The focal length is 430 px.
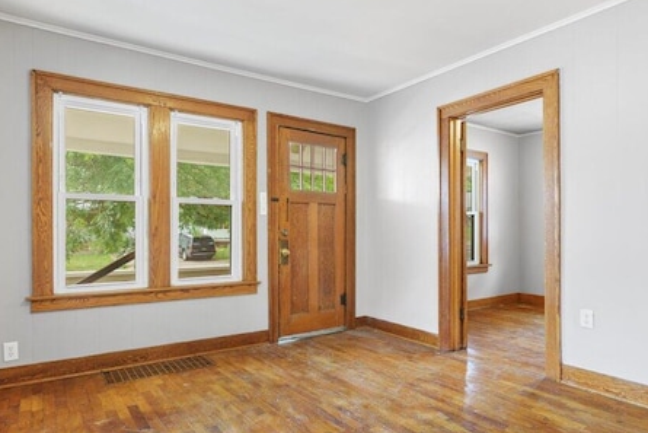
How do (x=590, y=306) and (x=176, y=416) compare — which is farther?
(x=590, y=306)

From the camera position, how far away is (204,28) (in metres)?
3.36

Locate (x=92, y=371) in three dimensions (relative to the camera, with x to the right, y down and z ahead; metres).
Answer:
(-1.85, 1.24, 3.38)

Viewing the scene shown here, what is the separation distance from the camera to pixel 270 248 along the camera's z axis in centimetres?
438

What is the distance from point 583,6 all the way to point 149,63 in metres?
3.39

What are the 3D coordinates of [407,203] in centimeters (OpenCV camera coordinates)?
(88, -13, 460)

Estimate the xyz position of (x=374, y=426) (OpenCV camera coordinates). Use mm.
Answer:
(297, 1225, 2452)

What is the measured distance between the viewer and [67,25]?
10.9ft

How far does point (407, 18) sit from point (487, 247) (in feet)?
13.2

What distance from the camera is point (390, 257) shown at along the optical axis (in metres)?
4.79

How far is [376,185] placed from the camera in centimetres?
503

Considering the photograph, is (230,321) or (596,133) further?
(230,321)

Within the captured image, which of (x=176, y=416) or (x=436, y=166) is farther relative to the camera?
(x=436, y=166)

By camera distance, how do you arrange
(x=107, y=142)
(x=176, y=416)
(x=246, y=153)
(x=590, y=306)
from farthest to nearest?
(x=246, y=153), (x=107, y=142), (x=590, y=306), (x=176, y=416)

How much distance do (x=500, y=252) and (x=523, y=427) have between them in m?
4.34

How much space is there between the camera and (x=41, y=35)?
3.32 m

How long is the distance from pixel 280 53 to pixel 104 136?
165cm

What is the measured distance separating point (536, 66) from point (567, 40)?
26 centimetres

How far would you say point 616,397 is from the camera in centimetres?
285

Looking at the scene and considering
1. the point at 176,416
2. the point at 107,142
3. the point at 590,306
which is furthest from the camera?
the point at 107,142

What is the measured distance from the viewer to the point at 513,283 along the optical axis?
6.58 metres

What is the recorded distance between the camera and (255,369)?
11.5ft

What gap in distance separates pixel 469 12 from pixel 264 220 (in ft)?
8.31
